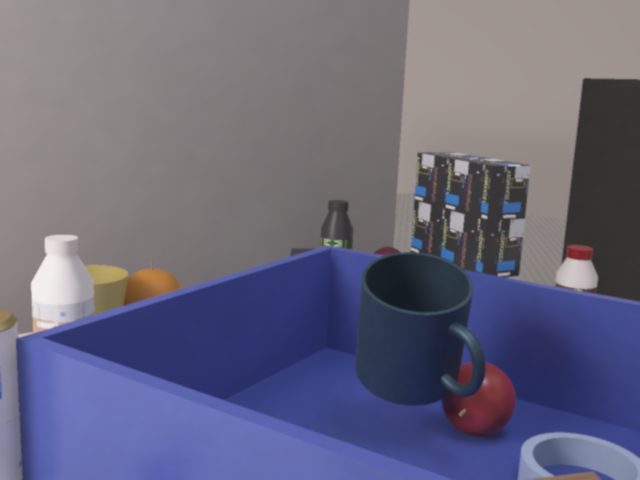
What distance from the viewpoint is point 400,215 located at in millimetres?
5661

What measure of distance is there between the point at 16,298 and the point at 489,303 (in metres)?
0.570

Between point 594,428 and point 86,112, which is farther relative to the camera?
point 86,112

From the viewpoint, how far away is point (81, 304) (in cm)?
69.4

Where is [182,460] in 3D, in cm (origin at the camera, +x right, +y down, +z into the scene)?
(-8.0, 12.9, 42.2)

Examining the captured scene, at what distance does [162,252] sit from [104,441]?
559mm

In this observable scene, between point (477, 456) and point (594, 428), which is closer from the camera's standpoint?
point (477, 456)

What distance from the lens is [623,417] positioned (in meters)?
0.663

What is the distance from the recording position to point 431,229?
39.58 inches

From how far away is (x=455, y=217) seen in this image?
955 mm

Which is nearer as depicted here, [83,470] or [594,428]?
[83,470]

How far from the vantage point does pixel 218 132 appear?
3.344ft

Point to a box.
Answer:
(471, 211)

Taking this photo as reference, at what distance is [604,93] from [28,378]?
2.133m

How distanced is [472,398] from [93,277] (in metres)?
0.470

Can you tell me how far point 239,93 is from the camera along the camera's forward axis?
102.8cm

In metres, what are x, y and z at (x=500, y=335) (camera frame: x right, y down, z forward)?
(0.179, 0.095, 0.716)

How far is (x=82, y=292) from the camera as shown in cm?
69.3
